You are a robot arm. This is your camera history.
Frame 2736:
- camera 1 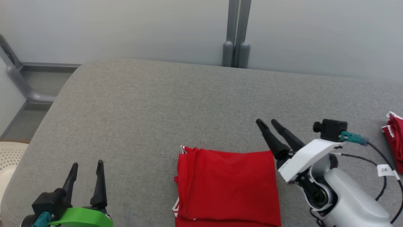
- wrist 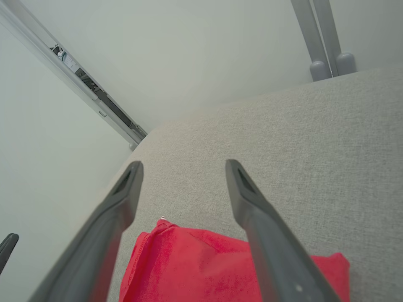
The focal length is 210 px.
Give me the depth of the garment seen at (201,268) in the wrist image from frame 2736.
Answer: approx. 0.197 m
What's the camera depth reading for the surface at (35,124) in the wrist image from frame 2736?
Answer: approx. 0.770 m
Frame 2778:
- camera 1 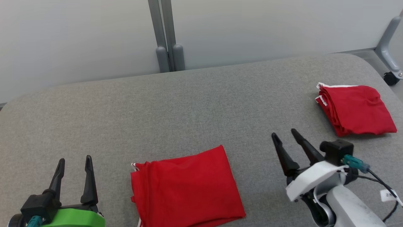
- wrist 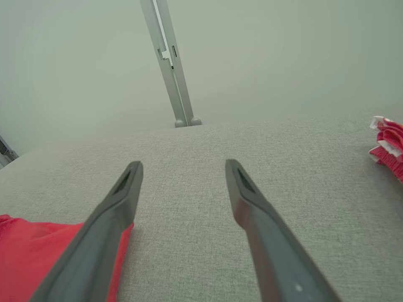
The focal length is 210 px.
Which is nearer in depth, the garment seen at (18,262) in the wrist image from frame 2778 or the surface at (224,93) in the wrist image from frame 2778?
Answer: the garment seen at (18,262) in the wrist image from frame 2778
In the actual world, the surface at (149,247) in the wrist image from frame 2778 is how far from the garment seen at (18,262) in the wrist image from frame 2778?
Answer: approx. 0.142 m
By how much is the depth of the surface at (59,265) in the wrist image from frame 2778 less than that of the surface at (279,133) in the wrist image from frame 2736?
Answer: 0.262 m
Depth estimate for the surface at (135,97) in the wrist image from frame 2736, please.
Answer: approx. 1.089 m
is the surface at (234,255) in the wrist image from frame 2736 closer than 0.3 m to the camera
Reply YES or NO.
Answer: YES
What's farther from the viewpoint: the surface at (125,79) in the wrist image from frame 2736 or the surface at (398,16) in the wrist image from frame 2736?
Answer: the surface at (125,79) in the wrist image from frame 2736
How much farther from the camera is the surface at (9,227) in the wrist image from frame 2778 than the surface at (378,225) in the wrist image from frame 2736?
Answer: 0.049 m
